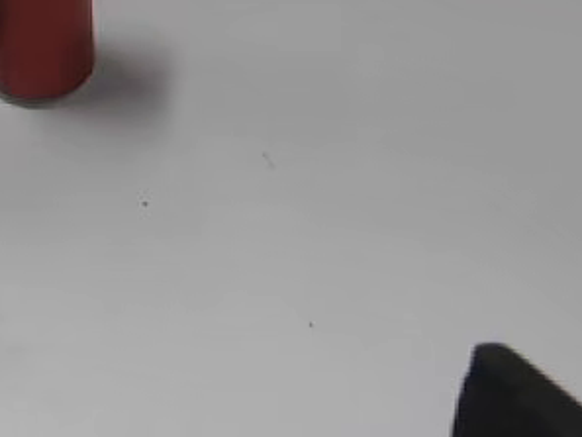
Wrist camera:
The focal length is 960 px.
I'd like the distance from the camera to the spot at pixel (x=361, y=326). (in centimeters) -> The spot at pixel (x=361, y=326) sits about 40.5 cm away.
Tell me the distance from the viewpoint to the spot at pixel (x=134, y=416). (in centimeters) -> Approximately 37.0 cm.
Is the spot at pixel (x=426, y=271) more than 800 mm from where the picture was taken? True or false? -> False
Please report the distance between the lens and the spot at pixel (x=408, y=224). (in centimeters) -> The depth is 44.0 cm.
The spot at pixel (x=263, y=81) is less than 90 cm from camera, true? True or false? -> True
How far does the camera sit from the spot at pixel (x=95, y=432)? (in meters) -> Approximately 0.365 m.
